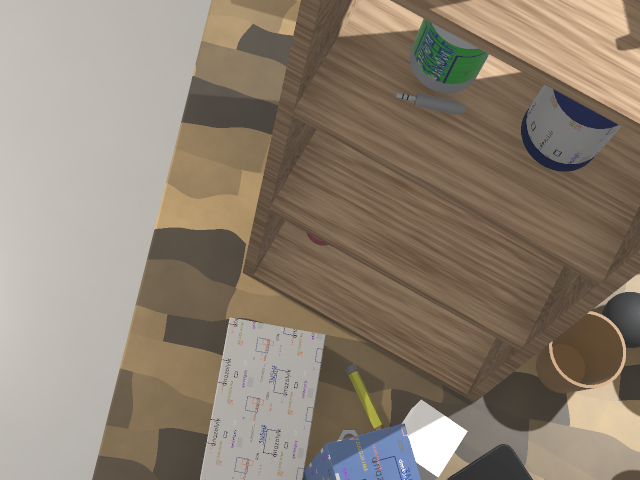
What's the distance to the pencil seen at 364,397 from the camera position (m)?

1.26

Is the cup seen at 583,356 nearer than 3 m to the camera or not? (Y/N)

Y

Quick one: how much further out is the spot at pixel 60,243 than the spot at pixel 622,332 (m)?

0.63

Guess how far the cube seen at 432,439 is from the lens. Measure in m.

1.21

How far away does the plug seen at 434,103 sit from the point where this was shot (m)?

0.89

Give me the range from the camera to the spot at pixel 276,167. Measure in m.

1.00

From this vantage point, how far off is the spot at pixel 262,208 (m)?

1.10

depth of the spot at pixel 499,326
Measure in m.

1.08

